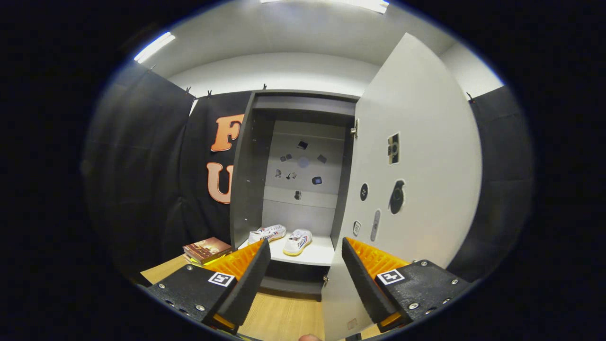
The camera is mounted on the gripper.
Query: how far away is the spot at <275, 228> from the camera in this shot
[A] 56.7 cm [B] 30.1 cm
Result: A
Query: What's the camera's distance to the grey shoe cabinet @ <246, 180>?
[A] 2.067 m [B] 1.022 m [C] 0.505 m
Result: C
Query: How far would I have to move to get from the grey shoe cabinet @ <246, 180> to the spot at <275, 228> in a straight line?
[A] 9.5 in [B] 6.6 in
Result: A
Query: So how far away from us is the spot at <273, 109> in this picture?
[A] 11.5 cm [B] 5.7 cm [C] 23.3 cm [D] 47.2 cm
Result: D
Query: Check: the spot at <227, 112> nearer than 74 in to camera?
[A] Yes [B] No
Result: A
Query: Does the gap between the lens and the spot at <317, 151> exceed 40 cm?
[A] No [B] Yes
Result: B
